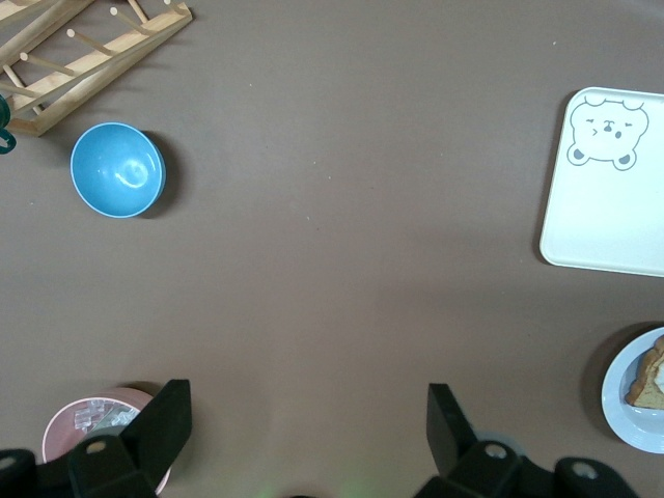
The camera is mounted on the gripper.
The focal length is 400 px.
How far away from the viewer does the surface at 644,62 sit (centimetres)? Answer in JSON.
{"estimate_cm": 58.3}
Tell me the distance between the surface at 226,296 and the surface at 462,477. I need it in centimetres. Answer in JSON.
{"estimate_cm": 60.0}
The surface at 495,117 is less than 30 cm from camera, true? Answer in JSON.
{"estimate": false}
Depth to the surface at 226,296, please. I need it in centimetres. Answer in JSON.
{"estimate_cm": 65.8}
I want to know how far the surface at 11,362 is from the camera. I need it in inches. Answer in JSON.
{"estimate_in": 27.0}
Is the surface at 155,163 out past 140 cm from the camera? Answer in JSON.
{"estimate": false}
